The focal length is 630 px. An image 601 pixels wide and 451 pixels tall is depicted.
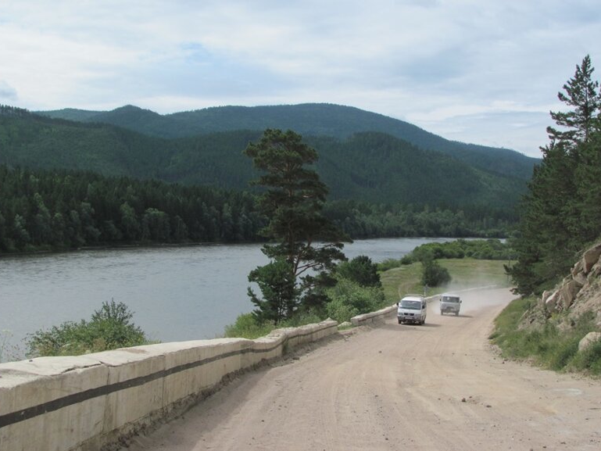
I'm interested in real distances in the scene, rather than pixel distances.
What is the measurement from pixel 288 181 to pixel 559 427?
34075 millimetres

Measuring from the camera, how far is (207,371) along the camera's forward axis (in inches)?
375

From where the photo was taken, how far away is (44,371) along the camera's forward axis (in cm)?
527

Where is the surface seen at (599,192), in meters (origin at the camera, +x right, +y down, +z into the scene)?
(12.41, -1.36, 26.20)

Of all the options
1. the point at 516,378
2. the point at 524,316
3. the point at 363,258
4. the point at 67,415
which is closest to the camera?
the point at 67,415

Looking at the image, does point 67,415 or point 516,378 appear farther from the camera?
point 516,378

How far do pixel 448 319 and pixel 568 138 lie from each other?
49.5 feet

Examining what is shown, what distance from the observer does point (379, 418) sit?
8.81m

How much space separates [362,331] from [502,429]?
2153cm

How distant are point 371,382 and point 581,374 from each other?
4.53 m

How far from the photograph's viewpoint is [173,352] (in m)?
7.91

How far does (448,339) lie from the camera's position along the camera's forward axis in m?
29.0

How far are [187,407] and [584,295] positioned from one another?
15024 mm

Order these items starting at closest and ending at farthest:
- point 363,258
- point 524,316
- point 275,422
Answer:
point 275,422 → point 524,316 → point 363,258

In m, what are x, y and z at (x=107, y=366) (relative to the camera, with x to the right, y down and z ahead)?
(-1.87, 1.36, 6.11)

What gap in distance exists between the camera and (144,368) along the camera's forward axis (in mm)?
6964

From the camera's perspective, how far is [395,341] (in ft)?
85.2

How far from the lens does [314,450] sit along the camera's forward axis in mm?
7000

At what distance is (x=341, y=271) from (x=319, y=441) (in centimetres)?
5523

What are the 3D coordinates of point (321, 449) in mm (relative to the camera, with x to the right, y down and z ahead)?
(237, 2506, 7074)

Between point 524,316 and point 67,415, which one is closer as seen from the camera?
point 67,415

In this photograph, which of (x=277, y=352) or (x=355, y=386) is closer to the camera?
(x=355, y=386)

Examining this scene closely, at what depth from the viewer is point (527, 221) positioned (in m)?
44.5
